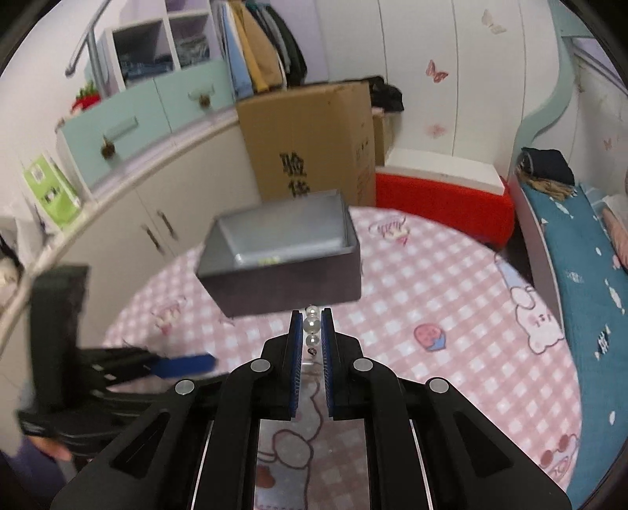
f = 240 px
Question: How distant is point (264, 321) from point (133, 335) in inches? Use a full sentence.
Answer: The estimated distance from point (264, 321) to point (133, 335) is 7.3 inches.

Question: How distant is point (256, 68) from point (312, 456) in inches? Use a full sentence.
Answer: The estimated distance from point (256, 68) to point (312, 456) is 46.9 inches.

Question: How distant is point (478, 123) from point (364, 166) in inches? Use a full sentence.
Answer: The estimated distance from point (478, 123) to point (364, 166) is 32.0 inches.

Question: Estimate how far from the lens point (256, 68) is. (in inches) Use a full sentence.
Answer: Measured from the camera, point (256, 68) is 30.9 inches away.

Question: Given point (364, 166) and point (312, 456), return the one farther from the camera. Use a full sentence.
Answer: Of point (364, 166) and point (312, 456), the camera is farther from point (364, 166).

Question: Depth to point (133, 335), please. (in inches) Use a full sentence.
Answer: Point (133, 335) lies at roughly 9.4 inches from the camera.

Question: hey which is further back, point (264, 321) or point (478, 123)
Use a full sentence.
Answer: Checking point (264, 321) against point (478, 123), the farther from the camera turns out to be point (478, 123).

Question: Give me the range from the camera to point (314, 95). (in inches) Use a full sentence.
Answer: Relative to the camera, point (314, 95) sits at a depth of 24.7 inches.

